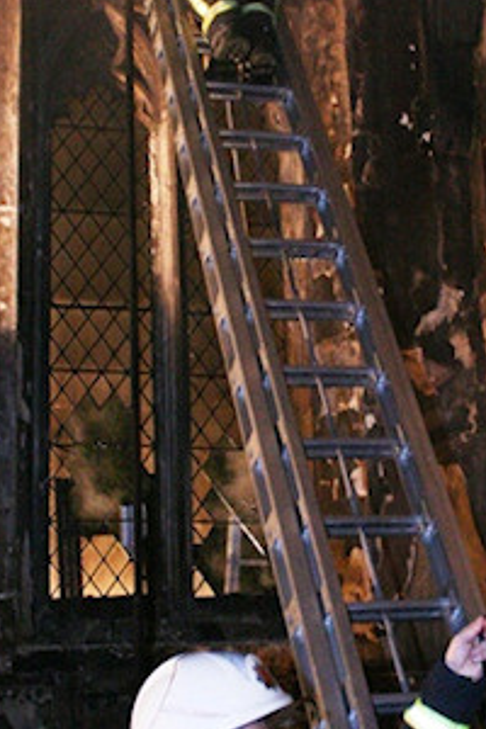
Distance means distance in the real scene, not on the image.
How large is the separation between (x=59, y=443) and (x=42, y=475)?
0.23m

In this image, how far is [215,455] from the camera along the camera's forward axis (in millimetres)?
7529

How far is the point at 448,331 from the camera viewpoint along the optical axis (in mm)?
7597

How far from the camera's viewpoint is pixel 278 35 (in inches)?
244

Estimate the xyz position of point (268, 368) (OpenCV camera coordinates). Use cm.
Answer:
(9, 1, 490)

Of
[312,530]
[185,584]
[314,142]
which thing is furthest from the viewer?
[185,584]

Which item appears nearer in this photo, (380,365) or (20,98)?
(380,365)

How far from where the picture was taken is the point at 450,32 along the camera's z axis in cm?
771

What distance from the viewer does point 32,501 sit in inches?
277

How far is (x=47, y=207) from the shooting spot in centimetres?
753

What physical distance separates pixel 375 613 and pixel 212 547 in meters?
3.04

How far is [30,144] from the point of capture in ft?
24.5

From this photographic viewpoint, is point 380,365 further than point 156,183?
No

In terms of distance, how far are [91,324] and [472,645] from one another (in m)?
4.74

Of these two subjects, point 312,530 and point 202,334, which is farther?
point 202,334

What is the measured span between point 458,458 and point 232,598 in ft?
4.73

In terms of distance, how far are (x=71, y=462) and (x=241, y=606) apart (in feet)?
3.79

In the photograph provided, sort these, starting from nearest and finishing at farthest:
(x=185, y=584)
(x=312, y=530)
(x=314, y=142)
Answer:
(x=312, y=530), (x=314, y=142), (x=185, y=584)

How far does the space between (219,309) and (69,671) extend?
2353mm

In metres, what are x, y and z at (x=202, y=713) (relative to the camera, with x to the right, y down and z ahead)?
(-0.08, 0.67, 2.69)

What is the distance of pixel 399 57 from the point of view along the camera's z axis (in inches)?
310

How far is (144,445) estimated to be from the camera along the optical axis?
747 cm

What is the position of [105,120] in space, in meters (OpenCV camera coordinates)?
(-0.79, -1.41, 7.95)
